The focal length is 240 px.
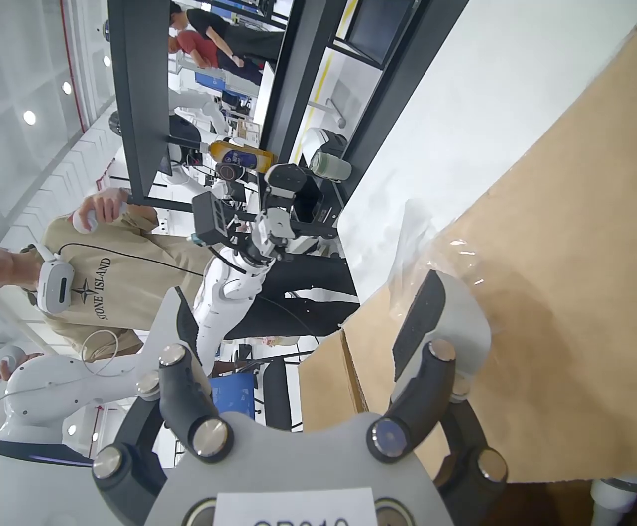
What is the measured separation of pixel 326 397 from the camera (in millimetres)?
226

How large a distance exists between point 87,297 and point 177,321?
822mm

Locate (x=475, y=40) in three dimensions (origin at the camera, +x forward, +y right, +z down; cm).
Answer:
(29.0, 20.9, -28.8)

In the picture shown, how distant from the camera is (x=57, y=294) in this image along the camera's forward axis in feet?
2.05

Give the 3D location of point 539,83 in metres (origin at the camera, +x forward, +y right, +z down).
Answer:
(0.223, 0.229, -0.179)

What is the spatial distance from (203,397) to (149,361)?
0.03 m

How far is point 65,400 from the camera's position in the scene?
35.6 cm

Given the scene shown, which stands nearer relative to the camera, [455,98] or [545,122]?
[545,122]

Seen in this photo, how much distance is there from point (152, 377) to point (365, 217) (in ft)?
1.50

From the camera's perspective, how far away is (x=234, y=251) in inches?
16.67

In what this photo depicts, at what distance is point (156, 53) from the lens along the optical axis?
1.639 ft

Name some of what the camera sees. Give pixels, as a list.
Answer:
- clear plastic bag (422, 234)

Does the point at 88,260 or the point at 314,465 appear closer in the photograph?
the point at 314,465

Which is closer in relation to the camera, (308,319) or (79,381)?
(79,381)

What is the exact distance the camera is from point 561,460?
7.6cm

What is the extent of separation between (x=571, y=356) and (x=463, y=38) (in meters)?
0.42

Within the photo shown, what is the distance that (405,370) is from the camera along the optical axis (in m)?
0.08

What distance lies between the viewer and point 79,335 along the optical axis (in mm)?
659
